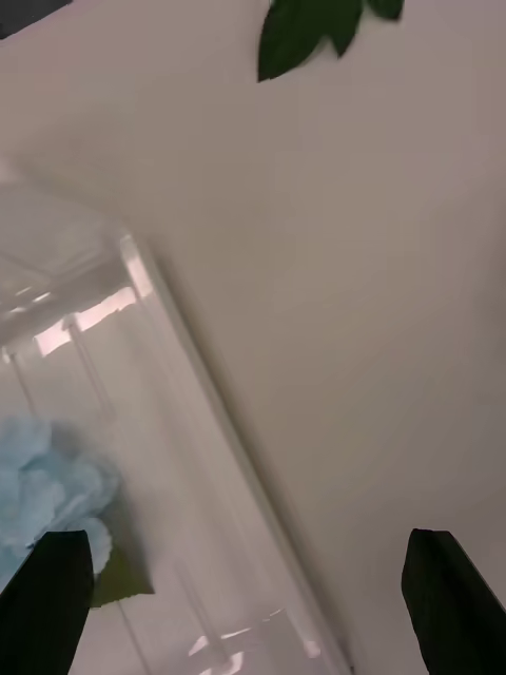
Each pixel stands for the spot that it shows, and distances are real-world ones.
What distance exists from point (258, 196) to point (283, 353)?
0.390 ft

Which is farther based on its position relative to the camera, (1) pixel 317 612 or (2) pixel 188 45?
(2) pixel 188 45

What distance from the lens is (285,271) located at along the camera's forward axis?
0.997ft

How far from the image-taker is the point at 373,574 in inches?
11.19

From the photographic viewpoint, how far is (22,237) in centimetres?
31.0

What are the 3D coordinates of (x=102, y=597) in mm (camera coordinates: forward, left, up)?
(281, 102, -179)

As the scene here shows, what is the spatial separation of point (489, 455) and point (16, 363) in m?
0.346

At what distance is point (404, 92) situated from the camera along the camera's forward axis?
312 millimetres

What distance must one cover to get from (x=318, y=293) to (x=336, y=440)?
106mm

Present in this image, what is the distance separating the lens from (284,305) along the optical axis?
302mm

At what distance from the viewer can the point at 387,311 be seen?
29.9 centimetres

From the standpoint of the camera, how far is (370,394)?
0.294m

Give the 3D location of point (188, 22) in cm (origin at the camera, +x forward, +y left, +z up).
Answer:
(32.2, 4.9, 24.9)

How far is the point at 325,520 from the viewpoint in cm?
28.8

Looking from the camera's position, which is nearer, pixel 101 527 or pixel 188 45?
pixel 101 527

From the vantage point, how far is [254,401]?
297 mm

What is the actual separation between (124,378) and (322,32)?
301 mm

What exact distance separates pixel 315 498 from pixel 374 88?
0.309 meters

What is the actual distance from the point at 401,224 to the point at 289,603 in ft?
0.916

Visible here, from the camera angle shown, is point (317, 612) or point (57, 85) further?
point (57, 85)

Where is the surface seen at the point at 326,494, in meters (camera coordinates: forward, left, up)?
(0.290, -0.053, -0.110)
